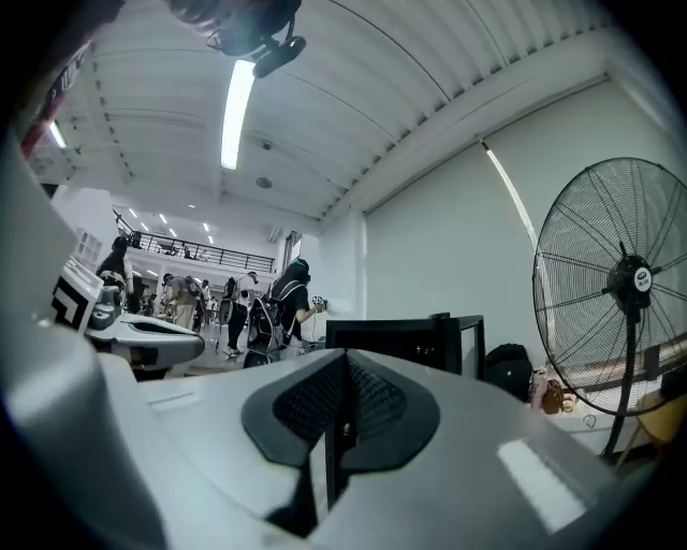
- Depth to the fridge at pixel column 399, row 342, please. Measure in m. Use a full sentence.
- Along the camera's viewing axis, the fridge at pixel column 399, row 342 is 0.48 meters out.
- Report the depth value at the point at column 378, row 309. Measure in m. Use a full sentence.
- The point at column 378, row 309 is at a depth of 1.81 meters.
- Checking: how far is the point at column 467, row 150 from my camera right now in m? Use a full sentence.
- Seen from the camera, the point at column 467, row 150 lies at a depth of 1.14 meters.
